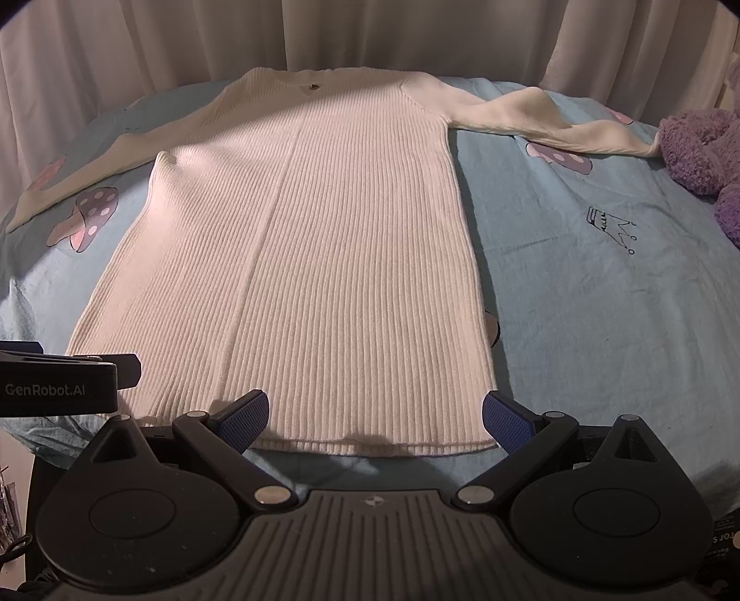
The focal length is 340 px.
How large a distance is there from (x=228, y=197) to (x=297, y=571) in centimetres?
27.2

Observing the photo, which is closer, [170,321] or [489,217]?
[170,321]

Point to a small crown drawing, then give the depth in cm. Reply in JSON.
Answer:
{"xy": [610, 228], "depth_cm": 22.0}

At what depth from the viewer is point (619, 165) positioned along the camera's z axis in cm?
27.8

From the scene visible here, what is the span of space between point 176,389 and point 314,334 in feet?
0.27

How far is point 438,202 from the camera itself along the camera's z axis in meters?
0.23

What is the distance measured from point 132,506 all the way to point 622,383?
0.706 feet

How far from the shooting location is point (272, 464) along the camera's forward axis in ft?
0.47

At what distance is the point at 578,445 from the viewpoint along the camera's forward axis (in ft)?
0.26

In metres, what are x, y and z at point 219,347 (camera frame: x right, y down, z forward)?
(-0.085, 0.018, 0.175)

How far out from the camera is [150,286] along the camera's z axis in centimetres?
20.4

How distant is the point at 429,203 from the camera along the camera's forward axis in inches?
9.05

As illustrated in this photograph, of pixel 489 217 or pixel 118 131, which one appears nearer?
pixel 489 217

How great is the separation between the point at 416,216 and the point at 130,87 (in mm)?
781

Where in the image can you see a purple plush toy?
(703, 153)

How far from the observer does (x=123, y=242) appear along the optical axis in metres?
0.24

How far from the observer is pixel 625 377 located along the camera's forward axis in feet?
0.51

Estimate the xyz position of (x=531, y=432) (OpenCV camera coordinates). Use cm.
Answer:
(4.6, 3.5, 8.9)

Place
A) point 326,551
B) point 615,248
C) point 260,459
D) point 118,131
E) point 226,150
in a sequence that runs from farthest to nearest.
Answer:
point 118,131, point 226,150, point 615,248, point 260,459, point 326,551
